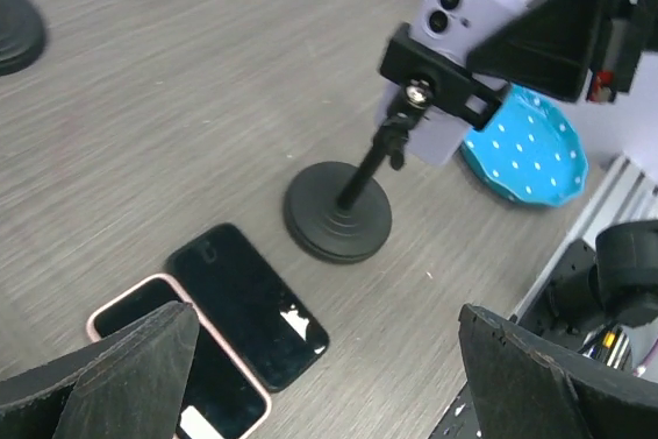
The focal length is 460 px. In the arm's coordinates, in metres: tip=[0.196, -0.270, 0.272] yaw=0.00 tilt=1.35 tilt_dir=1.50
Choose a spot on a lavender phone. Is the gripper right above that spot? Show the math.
Lavender phone: at (464, 11)
Going straight down, the gripper lands at: (232, 415)
Gap right in the picture: about 0.096 m
Gap up in the picture: about 0.220 m
Picture right, in the arm's axes = (cos(yaw), sin(yaw)) = (cos(0.00), sin(0.00)) = (1.000, 0.000)
Picture up, in the arm's axes = (-sin(yaw), cos(yaw)) = (0.000, 1.000)
Move = gap right * picture right + gap up * picture up = 0.096 * (1.000, 0.000) + 0.220 * (0.000, 1.000) = (0.096, 0.220) m
New position = tip + move = (0.196, -0.270) + (0.096, 0.220) = (0.292, -0.050) m
Length of the move = sqrt(0.096^2 + 0.220^2) = 0.240 m
Lined up (within 0.02 m)? 0.240 >= 0.02, so no
